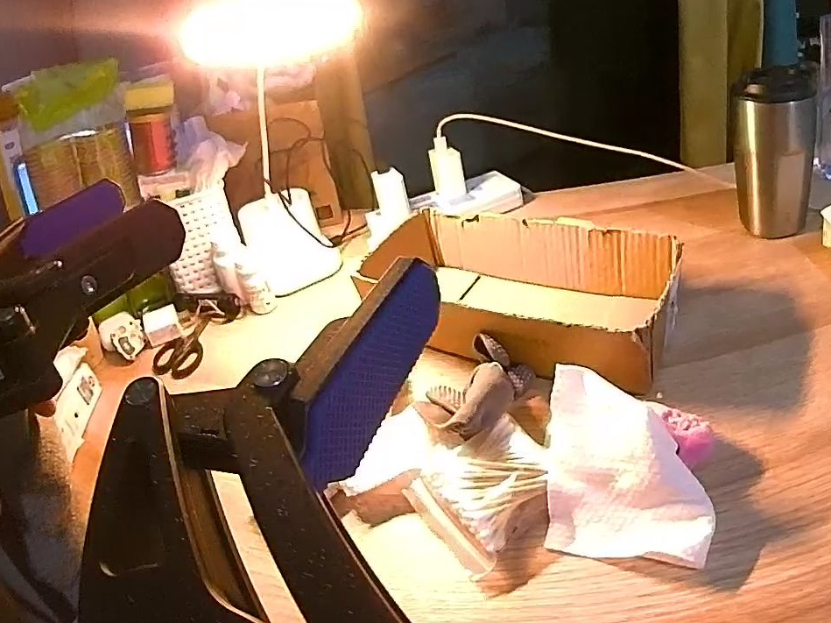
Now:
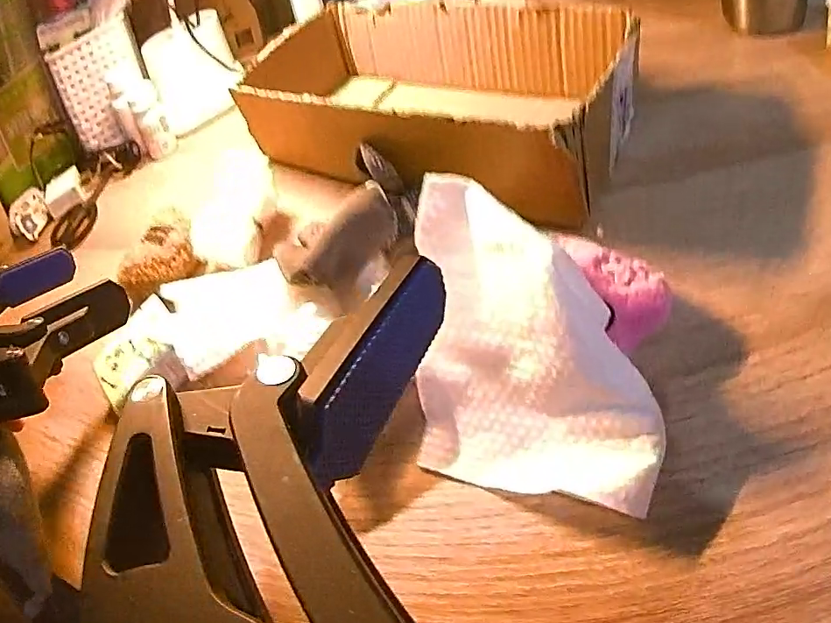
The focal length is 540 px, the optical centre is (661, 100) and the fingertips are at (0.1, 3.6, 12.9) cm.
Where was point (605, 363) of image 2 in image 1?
[677, 475]
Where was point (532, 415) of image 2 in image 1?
[628, 510]
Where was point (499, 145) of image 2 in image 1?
[593, 340]
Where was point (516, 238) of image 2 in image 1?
[620, 402]
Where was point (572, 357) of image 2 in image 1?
[658, 471]
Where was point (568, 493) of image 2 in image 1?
[651, 557]
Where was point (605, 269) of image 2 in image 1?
[671, 420]
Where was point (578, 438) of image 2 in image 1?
[659, 522]
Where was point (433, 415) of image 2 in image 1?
[557, 516]
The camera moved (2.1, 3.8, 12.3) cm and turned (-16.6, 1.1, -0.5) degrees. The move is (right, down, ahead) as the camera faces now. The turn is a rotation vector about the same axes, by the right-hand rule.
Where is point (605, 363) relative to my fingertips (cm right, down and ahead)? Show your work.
Same point in image 1: (677, 475)
Lens distortion: too large to triangulate
Estimated depth ≈ 16.0 cm
Right of the camera ≈ -1.8 cm
Down from the camera ≈ 8.6 cm
From the fingertips = (right, down, depth) − fingertips = (-1.8, 8.6, 16.0) − (0.1, 3.6, 12.9) = (-1.9, 5.0, 3.1) cm
Between the fingers? no
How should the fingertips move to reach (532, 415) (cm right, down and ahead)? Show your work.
Same point in image 1: (628, 510)
Lens distortion: too large to triangulate
Estimated depth ≈ 16.3 cm
Right of the camera ≈ -4.5 cm
Down from the camera ≈ 11.1 cm
From the fingertips = (right, down, depth) − fingertips = (-4.5, 11.1, 16.3) − (0.1, 3.6, 12.9) = (-4.6, 7.5, 3.4) cm
Between the fingers? no
